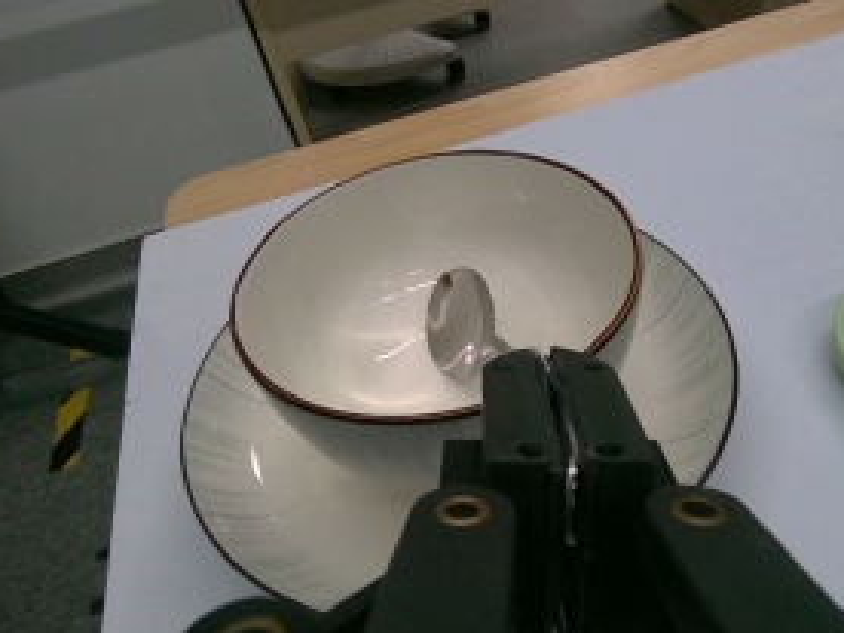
camera to the spoon distance pls
Use inches. Round it. Answer: 8 inches
I want to know how far the bowl at 499,212 is from the camera. Use inches. Round it. Answer: 9 inches
Would the spoon go between two walls 2 inches apart? Reply YES or NO. Answer: YES
Guess how far the plate at 301,518 is from the lens. Use inches. Round it. Answer: 8 inches
